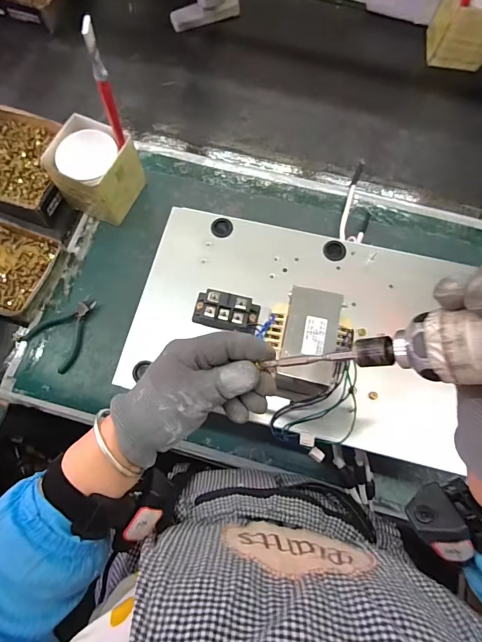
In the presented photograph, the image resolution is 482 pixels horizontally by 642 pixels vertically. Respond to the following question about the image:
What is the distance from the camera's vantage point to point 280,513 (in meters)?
0.395

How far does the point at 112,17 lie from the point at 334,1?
48.9 centimetres

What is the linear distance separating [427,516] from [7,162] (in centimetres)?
77.8

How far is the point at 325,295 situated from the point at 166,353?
0.175 meters

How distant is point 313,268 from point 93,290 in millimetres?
350

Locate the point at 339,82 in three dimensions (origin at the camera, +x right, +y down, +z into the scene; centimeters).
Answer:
(20.2, -49.6, 76.8)

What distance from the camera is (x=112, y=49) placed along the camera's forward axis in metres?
0.759

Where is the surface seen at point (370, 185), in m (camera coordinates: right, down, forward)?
(0.233, -0.246, 0.678)

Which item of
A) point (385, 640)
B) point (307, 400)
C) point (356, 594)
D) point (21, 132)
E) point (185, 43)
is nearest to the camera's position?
point (385, 640)

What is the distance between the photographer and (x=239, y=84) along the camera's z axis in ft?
2.471

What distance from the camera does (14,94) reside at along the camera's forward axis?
703mm

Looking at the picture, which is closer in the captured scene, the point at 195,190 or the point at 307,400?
the point at 307,400

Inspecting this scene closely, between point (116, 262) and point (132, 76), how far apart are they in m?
0.431

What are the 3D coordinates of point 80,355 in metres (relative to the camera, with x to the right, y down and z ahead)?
(-0.248, 0.052, 0.564)

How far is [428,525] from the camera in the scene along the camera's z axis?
246 millimetres

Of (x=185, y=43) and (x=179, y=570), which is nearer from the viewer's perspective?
(x=179, y=570)

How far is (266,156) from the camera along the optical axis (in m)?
0.690

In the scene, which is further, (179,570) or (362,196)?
(362,196)

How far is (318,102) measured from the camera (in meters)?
0.732

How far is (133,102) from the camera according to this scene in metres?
0.720

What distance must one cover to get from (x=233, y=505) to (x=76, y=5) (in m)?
1.018

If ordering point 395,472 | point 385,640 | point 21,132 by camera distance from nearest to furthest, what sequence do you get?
point 385,640 < point 395,472 < point 21,132

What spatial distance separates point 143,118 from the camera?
0.712 meters
